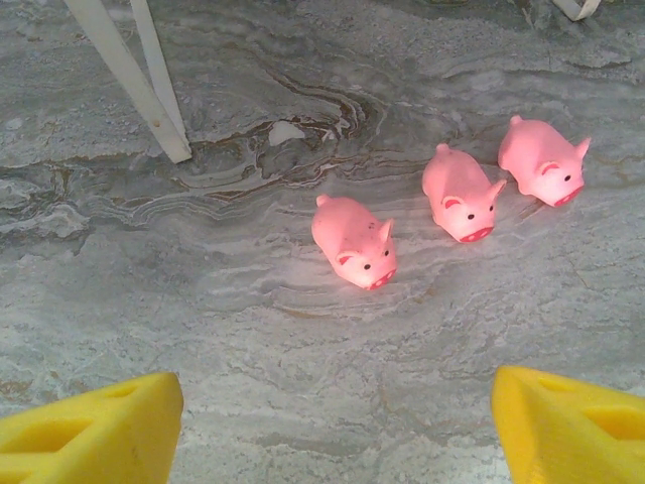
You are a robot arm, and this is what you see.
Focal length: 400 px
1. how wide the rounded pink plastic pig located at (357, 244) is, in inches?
1.7 in
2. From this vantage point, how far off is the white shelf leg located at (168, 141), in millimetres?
216 mm
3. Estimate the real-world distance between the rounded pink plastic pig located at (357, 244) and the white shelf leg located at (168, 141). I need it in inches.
4.8 in
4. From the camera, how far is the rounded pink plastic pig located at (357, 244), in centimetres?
17.8 cm
